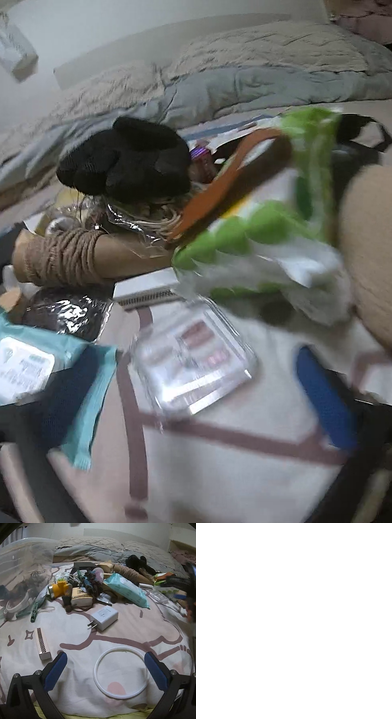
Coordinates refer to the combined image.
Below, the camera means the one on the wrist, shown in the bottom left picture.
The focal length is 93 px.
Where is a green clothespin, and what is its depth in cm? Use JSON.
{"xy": [34, 612], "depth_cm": 17.2}
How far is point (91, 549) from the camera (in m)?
0.60
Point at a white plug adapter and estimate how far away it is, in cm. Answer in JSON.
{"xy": [104, 617], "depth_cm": 17.1}
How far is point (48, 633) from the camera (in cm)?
15.4
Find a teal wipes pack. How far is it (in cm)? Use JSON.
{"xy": [125, 589], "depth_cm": 22.6}
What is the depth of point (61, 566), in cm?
43.2
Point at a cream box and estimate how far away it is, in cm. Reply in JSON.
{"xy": [81, 597], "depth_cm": 20.9}
